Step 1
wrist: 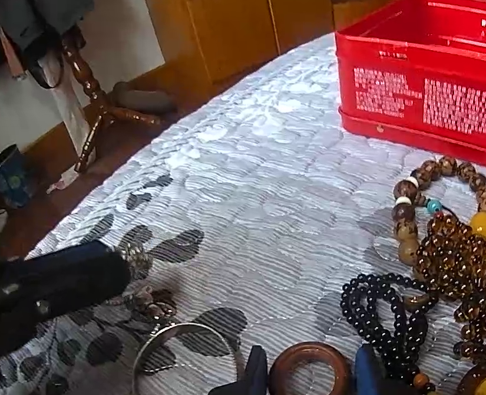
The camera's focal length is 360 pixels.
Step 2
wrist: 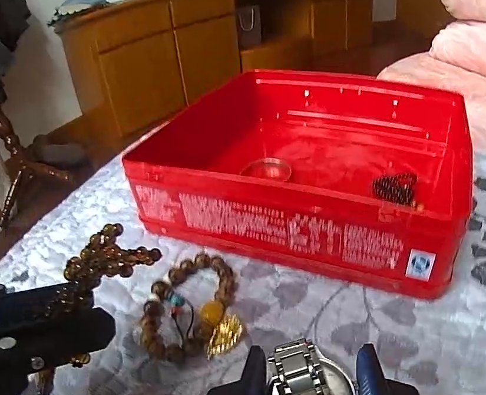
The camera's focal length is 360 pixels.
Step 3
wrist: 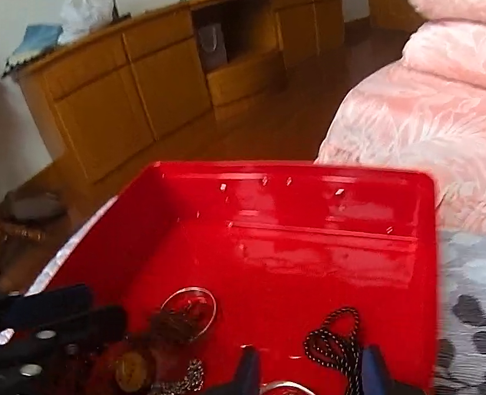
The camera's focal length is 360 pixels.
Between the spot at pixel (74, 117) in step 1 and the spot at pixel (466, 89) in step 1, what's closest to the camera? spot at pixel (466, 89) in step 1
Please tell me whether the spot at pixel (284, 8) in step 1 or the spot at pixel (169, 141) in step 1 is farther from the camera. spot at pixel (284, 8) in step 1
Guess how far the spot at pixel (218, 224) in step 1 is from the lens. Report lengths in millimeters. 194
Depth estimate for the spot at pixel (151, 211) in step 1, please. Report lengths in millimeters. 221
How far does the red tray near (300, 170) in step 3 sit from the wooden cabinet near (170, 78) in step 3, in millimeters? 1526
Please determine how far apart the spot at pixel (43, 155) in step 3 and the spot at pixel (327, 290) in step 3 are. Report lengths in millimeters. 1866
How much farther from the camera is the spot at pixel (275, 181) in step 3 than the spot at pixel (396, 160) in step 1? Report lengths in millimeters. 86
